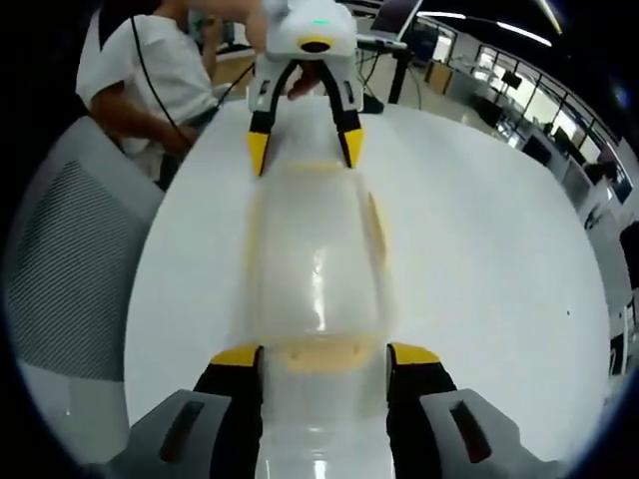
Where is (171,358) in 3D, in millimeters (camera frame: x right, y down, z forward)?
(-124, 92, 120)

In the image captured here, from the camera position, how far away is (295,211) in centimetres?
20.0

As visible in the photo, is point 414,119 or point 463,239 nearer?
point 463,239

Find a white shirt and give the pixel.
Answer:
(140, 80)

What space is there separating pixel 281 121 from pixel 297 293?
27.9cm

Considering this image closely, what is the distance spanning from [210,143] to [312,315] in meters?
0.284

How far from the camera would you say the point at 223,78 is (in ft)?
2.526

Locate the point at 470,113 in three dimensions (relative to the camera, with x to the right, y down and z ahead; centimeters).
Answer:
(268.6, -242.8, 256.7)

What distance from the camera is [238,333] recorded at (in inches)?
5.51

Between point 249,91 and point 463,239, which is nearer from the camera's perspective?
point 249,91

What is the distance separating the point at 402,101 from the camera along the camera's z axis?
213.3 cm

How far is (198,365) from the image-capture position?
12.3 cm

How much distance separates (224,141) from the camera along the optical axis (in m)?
0.261

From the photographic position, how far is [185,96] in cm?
40.2

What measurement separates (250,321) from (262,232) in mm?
81

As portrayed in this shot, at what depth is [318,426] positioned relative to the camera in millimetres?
109

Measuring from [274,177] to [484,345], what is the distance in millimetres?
283

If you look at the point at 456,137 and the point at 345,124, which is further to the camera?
the point at 456,137
